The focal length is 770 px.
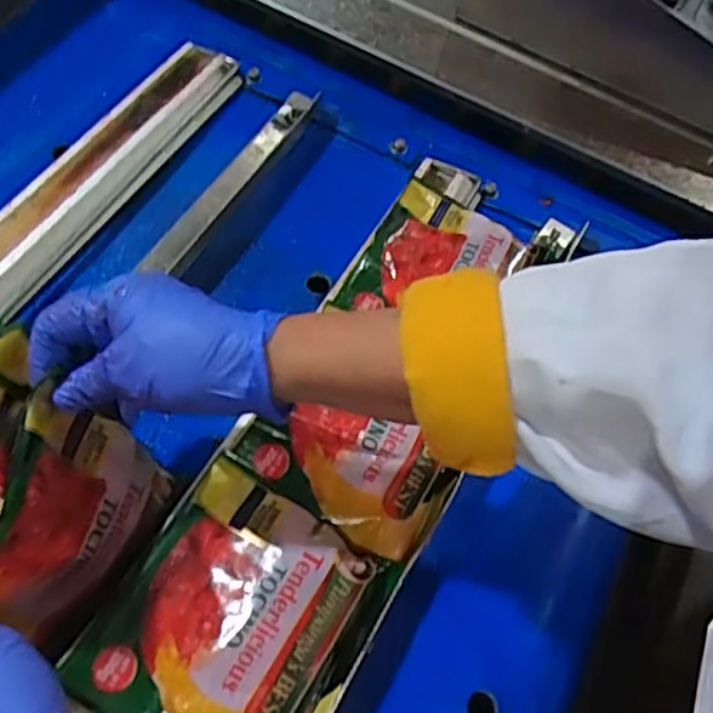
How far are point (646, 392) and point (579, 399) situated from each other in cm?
2.7

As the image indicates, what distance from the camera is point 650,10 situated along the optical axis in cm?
58.6

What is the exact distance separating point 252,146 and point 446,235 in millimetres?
176

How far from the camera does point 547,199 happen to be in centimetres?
62.9

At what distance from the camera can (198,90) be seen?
2.073 feet

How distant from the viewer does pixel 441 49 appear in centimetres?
65.0

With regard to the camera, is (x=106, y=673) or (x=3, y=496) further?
(x=106, y=673)

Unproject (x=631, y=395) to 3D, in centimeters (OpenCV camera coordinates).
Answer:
(11.1, 1.6, 30.4)

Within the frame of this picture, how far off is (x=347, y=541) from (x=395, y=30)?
440 millimetres

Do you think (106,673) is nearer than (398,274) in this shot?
Yes

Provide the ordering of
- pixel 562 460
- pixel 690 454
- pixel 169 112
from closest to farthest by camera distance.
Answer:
pixel 690 454 → pixel 562 460 → pixel 169 112

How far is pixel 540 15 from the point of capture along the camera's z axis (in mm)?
649

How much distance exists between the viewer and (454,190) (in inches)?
23.51

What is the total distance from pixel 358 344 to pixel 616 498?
136 millimetres

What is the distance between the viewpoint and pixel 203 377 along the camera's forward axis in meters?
0.356

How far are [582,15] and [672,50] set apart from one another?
0.078 m

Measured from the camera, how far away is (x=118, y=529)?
1.376 ft

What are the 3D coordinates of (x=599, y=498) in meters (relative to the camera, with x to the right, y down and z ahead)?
(0.109, 0.064, 0.336)

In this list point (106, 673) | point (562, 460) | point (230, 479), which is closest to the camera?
point (562, 460)

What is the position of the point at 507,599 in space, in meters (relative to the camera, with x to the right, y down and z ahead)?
(0.093, 0.149, 0.463)

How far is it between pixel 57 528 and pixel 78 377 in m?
0.073

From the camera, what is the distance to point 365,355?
353 millimetres
